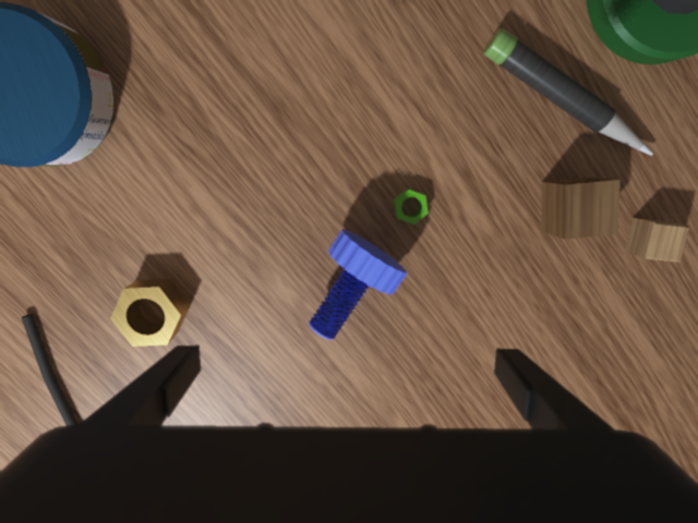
distance from the nut at (421, 206) to the marker at (560, 88) is roughly 105 mm
From the viewpoint of this photo, the can at (49, 92) is 251 mm away.
In this image, the depth of the point at (26, 116) is roughly 253 mm.
The distance between the lens and the nut at (421, 206) is 295 mm.
